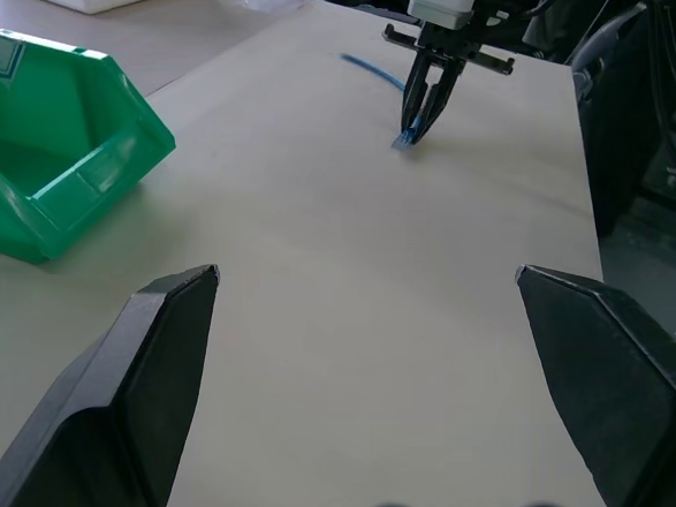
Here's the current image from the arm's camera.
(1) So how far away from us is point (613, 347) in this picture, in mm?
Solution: 72
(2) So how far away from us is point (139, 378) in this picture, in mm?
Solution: 63
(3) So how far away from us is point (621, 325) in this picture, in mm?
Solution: 72
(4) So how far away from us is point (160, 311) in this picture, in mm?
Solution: 73
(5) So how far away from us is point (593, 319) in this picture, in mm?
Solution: 77
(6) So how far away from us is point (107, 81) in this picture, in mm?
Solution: 271
